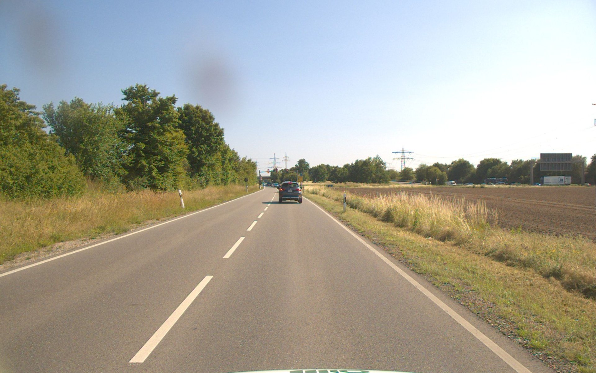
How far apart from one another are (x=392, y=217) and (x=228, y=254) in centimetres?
1276

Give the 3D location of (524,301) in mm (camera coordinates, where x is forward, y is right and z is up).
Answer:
(6782, 2994, -1513)

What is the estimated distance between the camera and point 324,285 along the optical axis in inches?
295

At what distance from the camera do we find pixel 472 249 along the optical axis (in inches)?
481

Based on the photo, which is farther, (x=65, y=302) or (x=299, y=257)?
(x=299, y=257)

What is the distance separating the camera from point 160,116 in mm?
32855

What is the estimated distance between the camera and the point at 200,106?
54.2m

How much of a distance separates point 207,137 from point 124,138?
20.0m

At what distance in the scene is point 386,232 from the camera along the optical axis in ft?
52.3

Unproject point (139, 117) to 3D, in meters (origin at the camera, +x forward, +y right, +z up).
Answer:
(32.73, -10.67, 4.13)

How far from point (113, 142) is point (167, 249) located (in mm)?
20252

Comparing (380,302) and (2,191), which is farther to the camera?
(2,191)

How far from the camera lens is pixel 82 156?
90.4 feet

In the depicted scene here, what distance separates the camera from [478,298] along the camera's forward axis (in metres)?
6.86

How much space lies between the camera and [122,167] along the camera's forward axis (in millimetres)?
29571

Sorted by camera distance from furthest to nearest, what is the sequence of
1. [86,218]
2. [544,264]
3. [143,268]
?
[86,218] > [544,264] > [143,268]

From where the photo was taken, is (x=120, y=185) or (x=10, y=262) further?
(x=120, y=185)

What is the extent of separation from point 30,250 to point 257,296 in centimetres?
676

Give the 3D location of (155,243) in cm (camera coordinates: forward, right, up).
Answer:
(1238, -364, -141)

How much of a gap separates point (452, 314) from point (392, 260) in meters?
4.20

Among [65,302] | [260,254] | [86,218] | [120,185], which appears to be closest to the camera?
[65,302]

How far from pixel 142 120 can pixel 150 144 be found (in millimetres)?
1741

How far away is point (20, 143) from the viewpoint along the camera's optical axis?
1856cm
